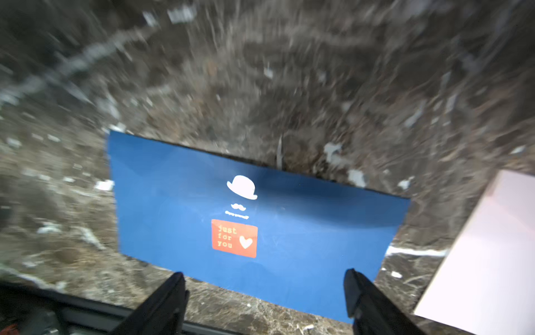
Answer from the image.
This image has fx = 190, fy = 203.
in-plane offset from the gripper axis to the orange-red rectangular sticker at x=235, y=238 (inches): 1.0 left, 0.9 down
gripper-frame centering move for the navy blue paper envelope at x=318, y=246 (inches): 1.6 right, 0.9 down
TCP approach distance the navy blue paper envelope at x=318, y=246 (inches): 1.6
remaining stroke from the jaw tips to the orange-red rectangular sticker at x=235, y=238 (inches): 2.0
